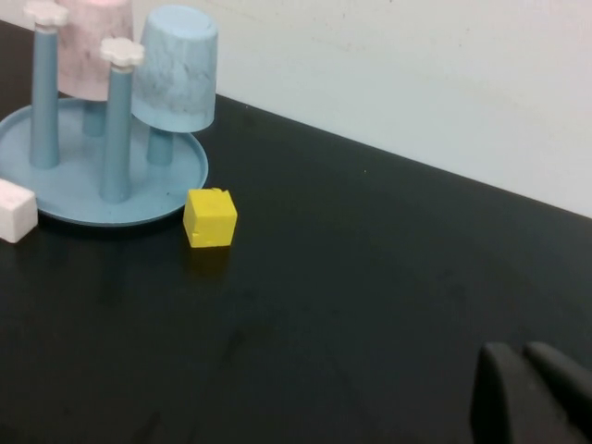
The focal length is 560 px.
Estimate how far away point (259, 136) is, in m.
0.50
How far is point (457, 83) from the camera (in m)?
0.49
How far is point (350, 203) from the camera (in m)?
0.46
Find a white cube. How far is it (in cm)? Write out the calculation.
Position in the image: (17, 199)
Opposite edges: (18, 186), (18, 240)
Span in the image = 240 − 186 = 54 px
Real span ≈ 3.2 cm
Depth = focal length × real span / span in the image = 560 × 3.2 / 54 = 33.2 cm
